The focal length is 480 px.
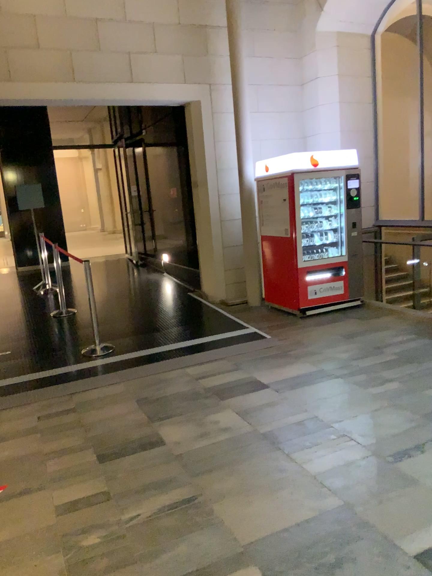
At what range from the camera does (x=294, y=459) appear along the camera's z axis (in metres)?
2.87

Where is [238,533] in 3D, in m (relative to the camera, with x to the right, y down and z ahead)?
(0.11, 1.20, 2.29)

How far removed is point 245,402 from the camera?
3736mm

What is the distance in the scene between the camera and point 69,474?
2.90 meters

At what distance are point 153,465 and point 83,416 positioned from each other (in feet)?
3.31

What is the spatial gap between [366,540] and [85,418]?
226 cm

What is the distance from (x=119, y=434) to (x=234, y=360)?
1.64 m

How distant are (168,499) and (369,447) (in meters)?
1.24

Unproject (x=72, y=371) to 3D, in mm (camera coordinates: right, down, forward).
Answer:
(-1425, 893, 4766)

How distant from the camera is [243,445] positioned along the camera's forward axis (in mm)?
3088

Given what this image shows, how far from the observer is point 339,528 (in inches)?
88.6

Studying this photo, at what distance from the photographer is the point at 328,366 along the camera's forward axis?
4328 millimetres

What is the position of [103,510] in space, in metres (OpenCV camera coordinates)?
(-0.59, 1.22, 2.54)

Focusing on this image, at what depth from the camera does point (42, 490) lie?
2.77 m

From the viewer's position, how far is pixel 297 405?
3.60 metres

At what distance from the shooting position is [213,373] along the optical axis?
4438 mm

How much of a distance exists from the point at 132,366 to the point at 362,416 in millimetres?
2368
